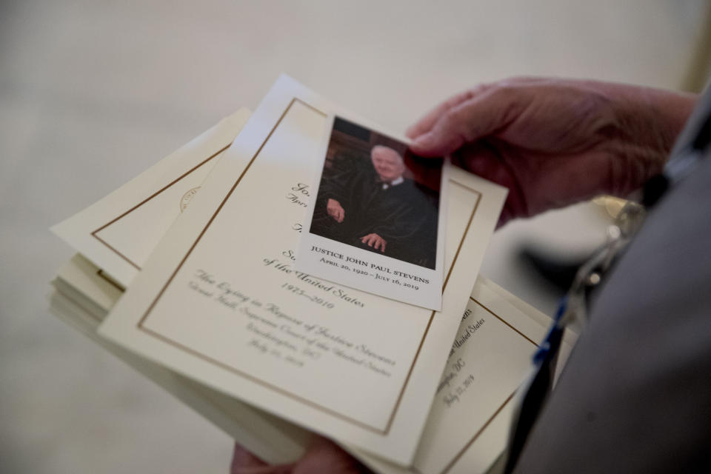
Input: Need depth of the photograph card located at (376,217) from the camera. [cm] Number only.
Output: 27.9
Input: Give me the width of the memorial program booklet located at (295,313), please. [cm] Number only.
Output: 12.1
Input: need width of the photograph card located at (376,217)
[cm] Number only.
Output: 6.8
